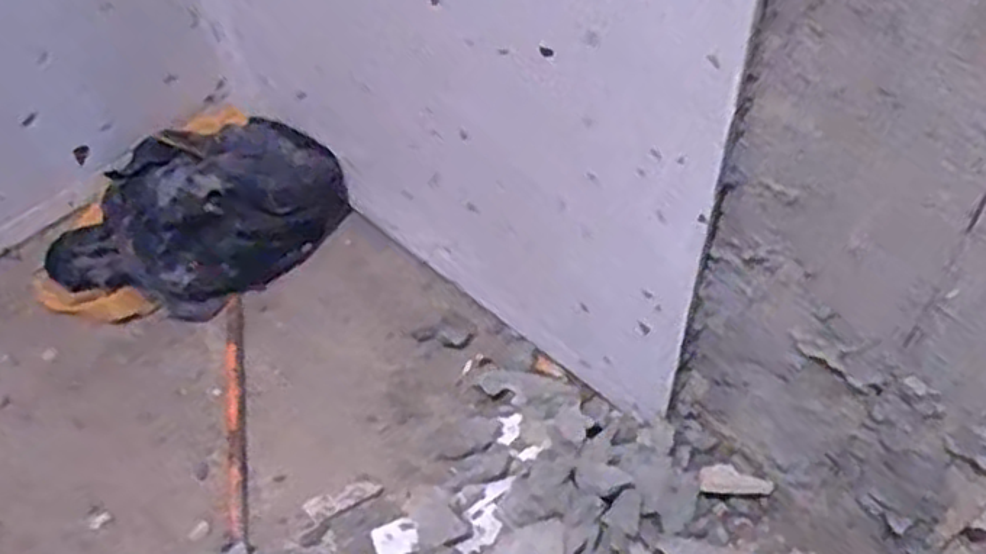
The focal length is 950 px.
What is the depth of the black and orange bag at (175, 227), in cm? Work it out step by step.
Endpoints: (47, 308), (316, 140)
Real size ≈ 30.3 cm
Size in the image = √((316 − 47)² + (308 − 140)²) = 317 px
Depth = focal length × real size / size in the image = 950 × 30.3 / 317 = 90.8 cm
